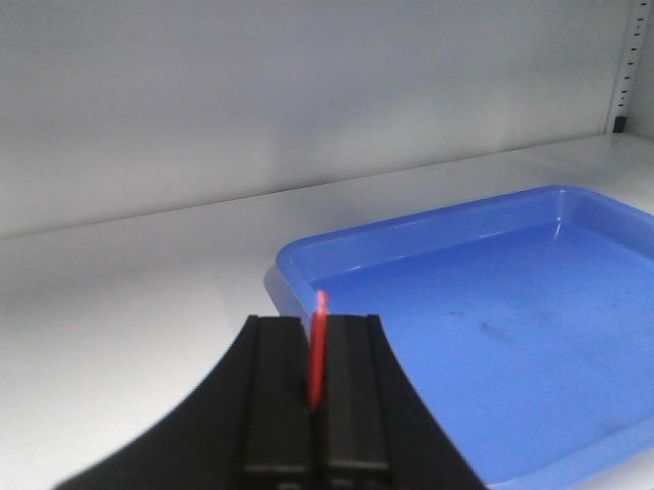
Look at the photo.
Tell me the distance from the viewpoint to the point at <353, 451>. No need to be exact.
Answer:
Roughly 8 cm from the viewpoint.
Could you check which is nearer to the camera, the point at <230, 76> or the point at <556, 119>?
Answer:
It looks like the point at <230, 76> is nearer.
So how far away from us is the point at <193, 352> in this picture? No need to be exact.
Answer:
About 35 cm from the camera.
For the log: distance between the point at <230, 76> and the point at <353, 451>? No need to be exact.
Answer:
They're about 51 cm apart.
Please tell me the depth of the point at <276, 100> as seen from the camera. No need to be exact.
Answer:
Estimated at 57 cm.
